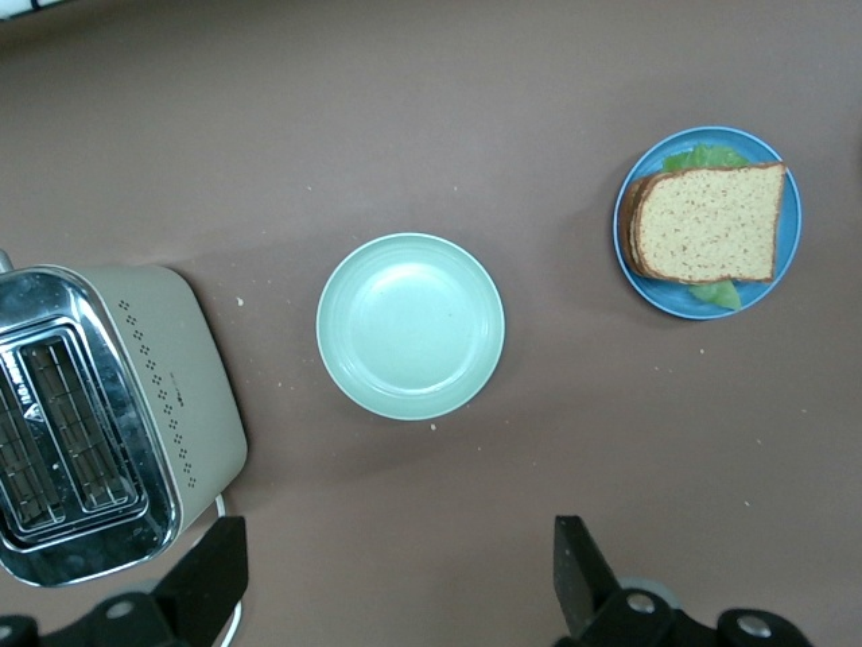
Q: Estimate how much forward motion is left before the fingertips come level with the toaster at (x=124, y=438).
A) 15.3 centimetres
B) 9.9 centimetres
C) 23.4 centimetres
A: C
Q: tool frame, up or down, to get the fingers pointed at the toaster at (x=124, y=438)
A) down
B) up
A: A
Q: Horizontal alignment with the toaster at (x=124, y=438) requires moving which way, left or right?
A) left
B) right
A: A
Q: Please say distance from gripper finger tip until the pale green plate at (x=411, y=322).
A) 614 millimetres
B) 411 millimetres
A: B
